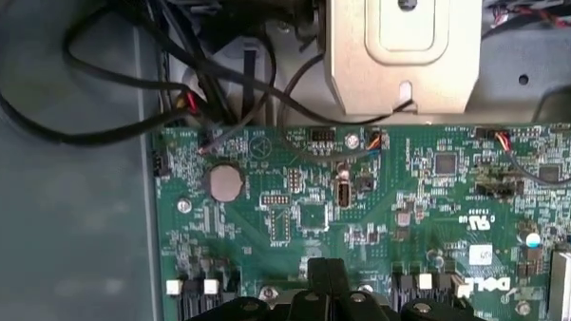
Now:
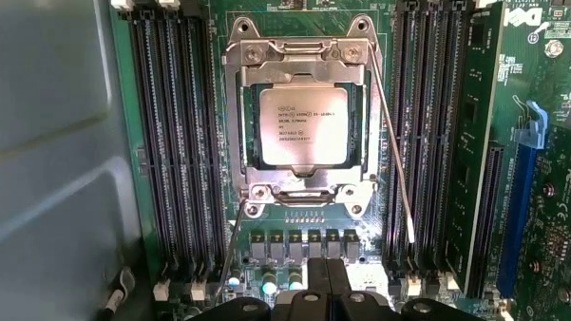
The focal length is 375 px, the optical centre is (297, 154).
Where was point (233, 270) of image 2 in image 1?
out of view
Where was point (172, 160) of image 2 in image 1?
out of view
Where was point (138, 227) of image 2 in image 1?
out of view
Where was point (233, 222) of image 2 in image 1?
out of view
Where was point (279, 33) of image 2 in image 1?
hidden
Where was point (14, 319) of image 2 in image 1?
out of view
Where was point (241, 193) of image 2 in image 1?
out of view
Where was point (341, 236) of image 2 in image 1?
out of view
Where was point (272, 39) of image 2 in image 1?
hidden
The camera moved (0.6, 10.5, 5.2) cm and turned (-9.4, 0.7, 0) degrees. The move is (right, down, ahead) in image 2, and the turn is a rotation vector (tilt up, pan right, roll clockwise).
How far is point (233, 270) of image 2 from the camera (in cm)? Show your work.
Match in image 1: out of view, so can't triangulate
Estimated depth ≈ 21.5 cm
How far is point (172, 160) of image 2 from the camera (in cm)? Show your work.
Match in image 1: out of view, so can't triangulate
Estimated depth ≈ 19.5 cm
